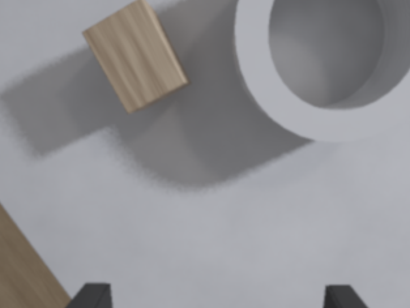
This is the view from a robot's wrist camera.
### How far off is the block at x=137, y=56 from whoever took this picture? Report lengths in centimeters. Leave out the unit.
19.8

### Tell me how far it is between the block at x=137, y=56 and the spot at pixel x=353, y=33. Report lengths in centimeters. Leave out the unit.
13.0

### How far away from the viewer does the spot at pixel x=142, y=90 sit? Report lengths in centimeters. Leave out the unit.
20.0

### Tell me how far into the scene the spot at pixel x=353, y=33 sits, measured from the camera. Report lengths in centimeters. Leave out the unit.
23.0

### Guess how far the spot at pixel x=13, y=116 is from the lens. Report lengths in centimeters. Leave out the unit.
24.9

### How far away does the spot at pixel x=17, y=53 sit from the point where this was shot? Report lengths in centimeters. Leave out the unit.
24.2

### Where along the depth axis is the spot at pixel x=19, y=103, counting from the camera? Report lengths in centimeters. Leave out the unit.
24.7

